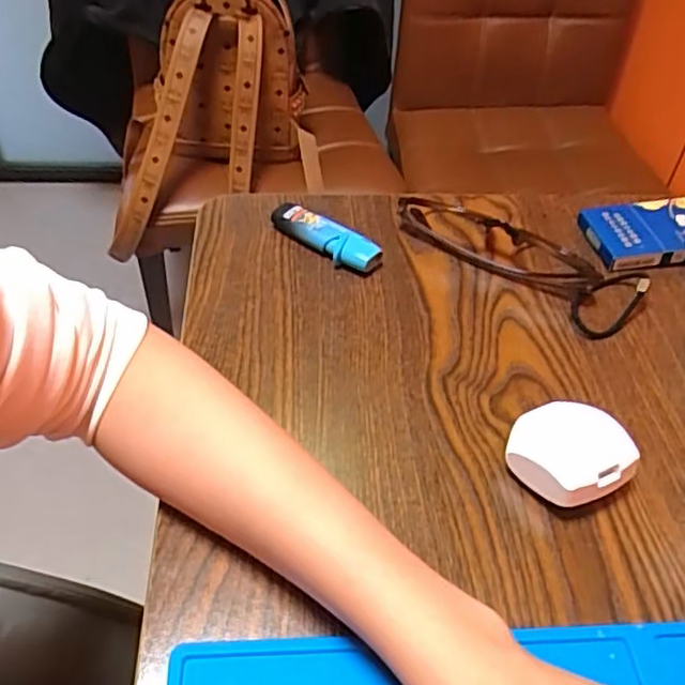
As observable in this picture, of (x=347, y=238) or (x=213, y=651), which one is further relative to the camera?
(x=347, y=238)

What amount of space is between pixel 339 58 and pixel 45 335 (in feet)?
3.896

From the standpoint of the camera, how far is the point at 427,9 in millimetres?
1192

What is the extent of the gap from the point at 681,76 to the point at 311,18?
634mm

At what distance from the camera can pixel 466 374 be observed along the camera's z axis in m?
0.394

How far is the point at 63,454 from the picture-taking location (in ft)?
4.040

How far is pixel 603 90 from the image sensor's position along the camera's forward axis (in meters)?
1.290

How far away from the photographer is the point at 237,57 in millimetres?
976

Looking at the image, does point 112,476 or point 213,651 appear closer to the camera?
point 213,651

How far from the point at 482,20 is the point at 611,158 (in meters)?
0.327

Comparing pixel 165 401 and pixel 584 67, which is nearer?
pixel 165 401

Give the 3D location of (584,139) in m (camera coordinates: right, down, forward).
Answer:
(0.421, -0.352, 1.200)

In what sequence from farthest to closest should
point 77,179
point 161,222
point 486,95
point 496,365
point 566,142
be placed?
point 77,179 > point 486,95 > point 566,142 > point 161,222 > point 496,365

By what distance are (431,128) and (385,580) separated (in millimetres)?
1092

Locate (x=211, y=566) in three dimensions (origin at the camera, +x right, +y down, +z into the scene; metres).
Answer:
(-0.058, 0.099, 0.306)

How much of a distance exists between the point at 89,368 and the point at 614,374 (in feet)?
0.939

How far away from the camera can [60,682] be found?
45.9 centimetres

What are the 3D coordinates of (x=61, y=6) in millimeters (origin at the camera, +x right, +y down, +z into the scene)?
(-489, -584, 1201)

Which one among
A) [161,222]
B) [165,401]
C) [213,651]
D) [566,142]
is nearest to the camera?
[213,651]

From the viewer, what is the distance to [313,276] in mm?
451

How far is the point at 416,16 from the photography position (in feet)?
3.884

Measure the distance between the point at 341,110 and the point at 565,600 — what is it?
1109 mm

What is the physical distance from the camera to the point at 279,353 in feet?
1.305
